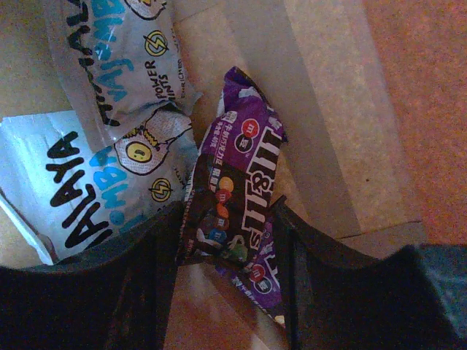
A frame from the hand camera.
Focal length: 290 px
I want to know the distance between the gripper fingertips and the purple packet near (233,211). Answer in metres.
0.011
